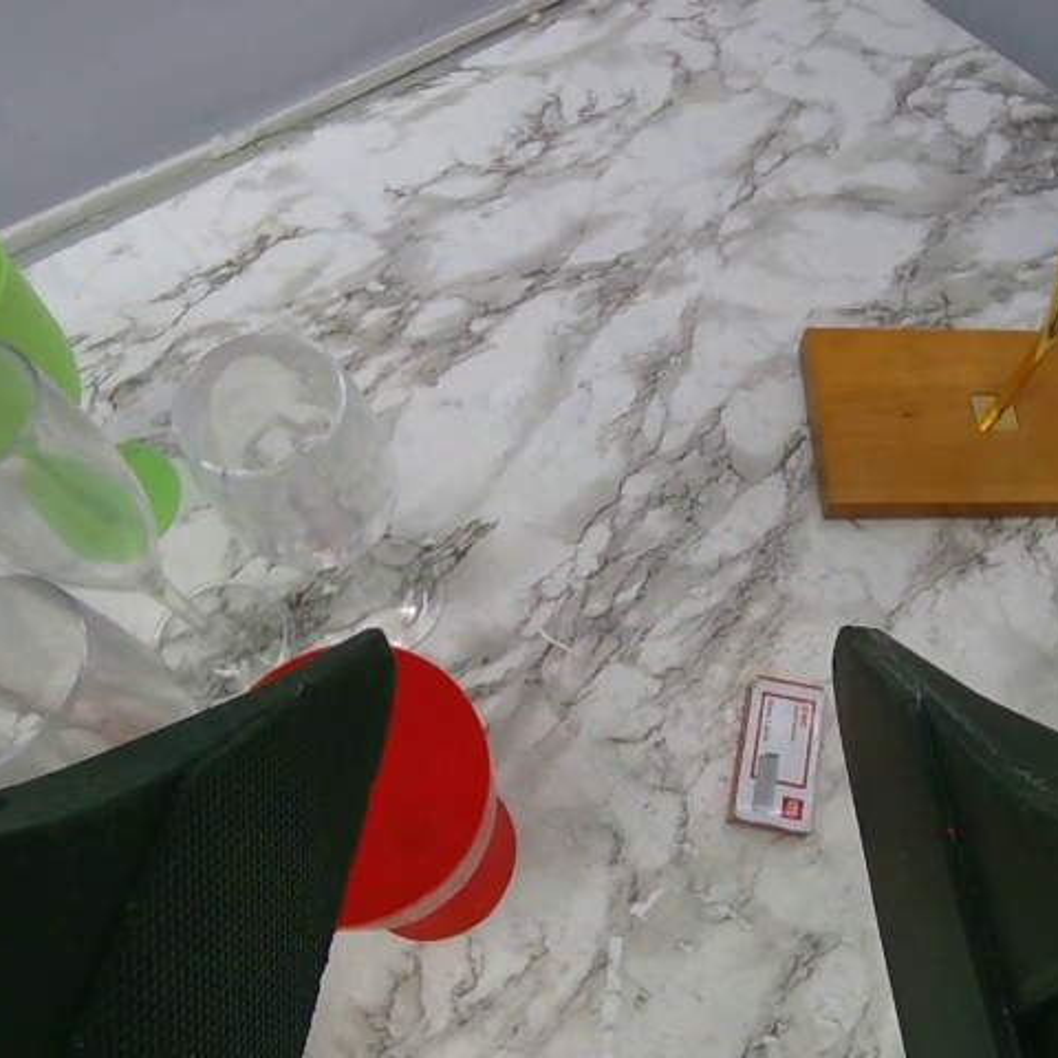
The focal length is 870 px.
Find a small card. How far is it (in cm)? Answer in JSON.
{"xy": [776, 754], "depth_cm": 41.0}
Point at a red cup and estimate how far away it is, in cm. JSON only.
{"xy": [435, 860], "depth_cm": 24.1}
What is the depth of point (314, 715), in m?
0.112
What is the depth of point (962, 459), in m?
0.483
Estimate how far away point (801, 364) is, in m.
0.523
